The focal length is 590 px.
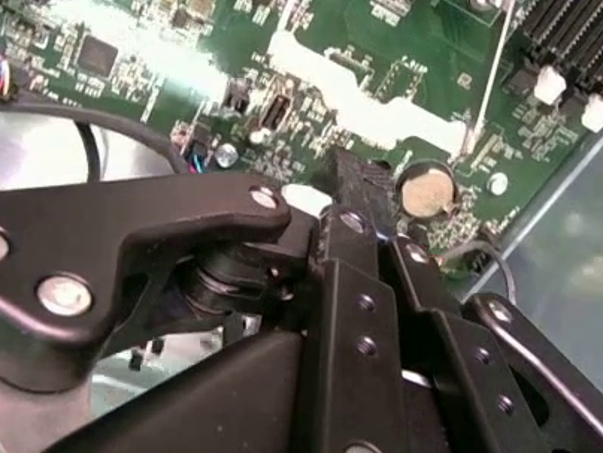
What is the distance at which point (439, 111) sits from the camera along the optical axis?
205 mm

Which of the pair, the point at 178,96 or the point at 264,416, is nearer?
the point at 264,416

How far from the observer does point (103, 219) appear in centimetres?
8.6

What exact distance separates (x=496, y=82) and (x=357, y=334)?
142 mm

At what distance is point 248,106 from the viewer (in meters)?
0.20

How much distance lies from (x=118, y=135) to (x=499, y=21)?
13.8 centimetres

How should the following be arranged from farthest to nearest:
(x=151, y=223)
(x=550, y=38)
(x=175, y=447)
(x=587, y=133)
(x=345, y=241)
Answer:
(x=587, y=133), (x=550, y=38), (x=345, y=241), (x=151, y=223), (x=175, y=447)

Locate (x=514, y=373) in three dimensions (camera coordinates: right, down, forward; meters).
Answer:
(0.040, 0.028, 0.111)

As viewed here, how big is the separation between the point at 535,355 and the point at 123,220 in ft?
0.26

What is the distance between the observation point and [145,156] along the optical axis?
0.22m

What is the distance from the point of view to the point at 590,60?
0.19 m

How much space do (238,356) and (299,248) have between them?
0.132 ft

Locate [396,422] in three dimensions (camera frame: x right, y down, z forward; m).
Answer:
(0.012, 0.024, 0.073)

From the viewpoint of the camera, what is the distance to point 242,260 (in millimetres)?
110

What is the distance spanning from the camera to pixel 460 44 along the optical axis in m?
0.19

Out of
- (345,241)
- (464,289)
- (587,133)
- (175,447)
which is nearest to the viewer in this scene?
(175,447)

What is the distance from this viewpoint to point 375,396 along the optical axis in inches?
2.97

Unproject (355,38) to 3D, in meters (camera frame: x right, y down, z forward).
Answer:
(0.018, -0.061, 0.190)

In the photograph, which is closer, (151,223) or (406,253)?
(151,223)

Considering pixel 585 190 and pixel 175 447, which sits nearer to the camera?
pixel 175 447

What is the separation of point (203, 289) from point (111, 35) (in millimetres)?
114

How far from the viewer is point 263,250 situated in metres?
0.11

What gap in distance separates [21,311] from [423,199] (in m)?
0.17
